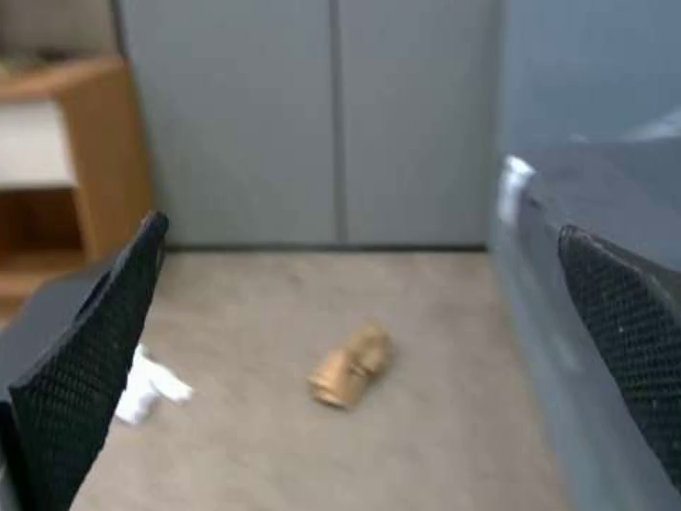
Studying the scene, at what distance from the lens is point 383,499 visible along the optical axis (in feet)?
2.317

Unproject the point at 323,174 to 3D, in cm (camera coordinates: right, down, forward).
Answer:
(-4.8, -16.6, 126.6)

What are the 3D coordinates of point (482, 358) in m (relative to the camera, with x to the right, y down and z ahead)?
(0.287, 0.157, 0.950)

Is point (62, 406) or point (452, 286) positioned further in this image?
point (452, 286)

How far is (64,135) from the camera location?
3.119ft

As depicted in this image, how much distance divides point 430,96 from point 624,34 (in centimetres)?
42.5

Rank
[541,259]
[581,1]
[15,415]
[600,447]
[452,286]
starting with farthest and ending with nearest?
[452,286] → [581,1] → [541,259] → [600,447] → [15,415]

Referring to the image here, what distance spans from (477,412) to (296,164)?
2.266 ft

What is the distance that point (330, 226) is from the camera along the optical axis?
1.315 meters

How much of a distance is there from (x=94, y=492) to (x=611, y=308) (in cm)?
82.7

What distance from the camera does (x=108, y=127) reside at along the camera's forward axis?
109.6 cm

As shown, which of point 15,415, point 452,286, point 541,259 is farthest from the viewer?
point 452,286

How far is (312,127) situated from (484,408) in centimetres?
68.9

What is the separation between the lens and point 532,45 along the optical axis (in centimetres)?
95.4

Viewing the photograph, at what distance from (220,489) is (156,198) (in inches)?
31.76

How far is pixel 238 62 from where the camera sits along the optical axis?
3.901ft

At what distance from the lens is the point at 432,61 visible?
1151 mm

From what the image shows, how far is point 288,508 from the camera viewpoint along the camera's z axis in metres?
0.701

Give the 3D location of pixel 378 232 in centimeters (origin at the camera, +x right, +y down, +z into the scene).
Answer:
(10.6, -4.9, 131.0)

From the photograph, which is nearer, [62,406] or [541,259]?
[62,406]

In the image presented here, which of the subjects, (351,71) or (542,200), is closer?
(542,200)

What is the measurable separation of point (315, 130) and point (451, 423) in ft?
2.224

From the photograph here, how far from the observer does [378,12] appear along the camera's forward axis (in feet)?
3.691
